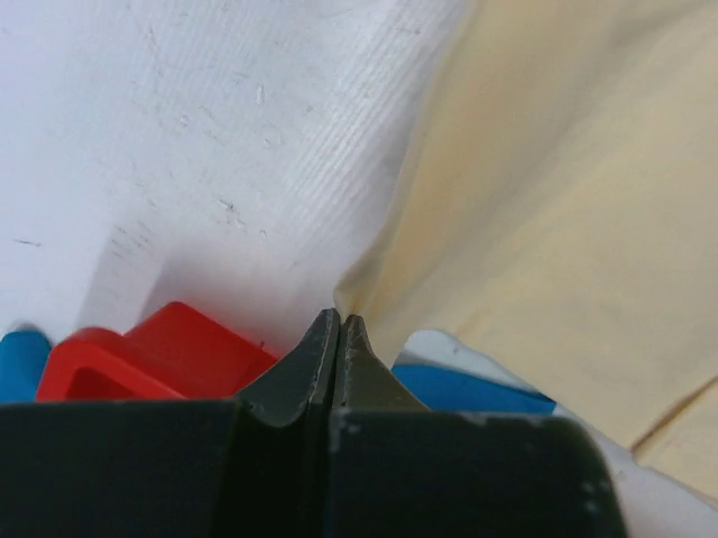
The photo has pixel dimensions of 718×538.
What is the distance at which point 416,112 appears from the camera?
0.656 ft

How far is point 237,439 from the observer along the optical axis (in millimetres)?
38

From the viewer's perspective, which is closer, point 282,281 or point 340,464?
point 340,464

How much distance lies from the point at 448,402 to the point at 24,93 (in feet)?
0.917

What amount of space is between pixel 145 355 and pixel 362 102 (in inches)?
5.96

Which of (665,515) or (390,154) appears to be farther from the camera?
(665,515)

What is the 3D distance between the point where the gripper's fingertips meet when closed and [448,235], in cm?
9.1

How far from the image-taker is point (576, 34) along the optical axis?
17.7 cm

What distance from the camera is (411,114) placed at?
201 millimetres

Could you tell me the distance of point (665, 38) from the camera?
175mm

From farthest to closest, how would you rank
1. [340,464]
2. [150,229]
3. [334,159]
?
[150,229] > [334,159] > [340,464]

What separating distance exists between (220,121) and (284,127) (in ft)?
0.106

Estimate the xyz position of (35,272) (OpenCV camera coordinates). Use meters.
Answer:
(-0.198, -0.001, 0.269)

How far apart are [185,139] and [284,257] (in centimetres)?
7.8

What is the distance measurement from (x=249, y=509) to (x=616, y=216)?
0.702 feet

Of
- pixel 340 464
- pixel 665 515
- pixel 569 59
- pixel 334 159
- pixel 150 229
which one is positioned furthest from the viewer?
pixel 665 515

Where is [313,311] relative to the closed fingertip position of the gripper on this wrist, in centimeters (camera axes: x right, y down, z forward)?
(-1.9, 0.4, 10.0)

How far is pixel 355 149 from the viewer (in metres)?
0.211

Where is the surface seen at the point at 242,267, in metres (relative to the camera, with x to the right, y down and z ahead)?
(-0.063, -0.004, 0.245)

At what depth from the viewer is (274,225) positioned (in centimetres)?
23.3

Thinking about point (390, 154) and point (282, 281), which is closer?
point (390, 154)

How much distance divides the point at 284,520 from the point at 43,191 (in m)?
0.263

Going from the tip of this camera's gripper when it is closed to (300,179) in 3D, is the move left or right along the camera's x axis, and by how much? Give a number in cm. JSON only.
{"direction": "left", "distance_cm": 2.3}

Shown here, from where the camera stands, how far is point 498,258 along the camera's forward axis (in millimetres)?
216

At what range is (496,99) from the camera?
0.190 metres

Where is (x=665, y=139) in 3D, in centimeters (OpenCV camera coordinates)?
(13.4, -5.8, 18.9)

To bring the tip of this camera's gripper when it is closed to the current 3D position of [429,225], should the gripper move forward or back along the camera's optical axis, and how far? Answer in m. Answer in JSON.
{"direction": "forward", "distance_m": 0.065}
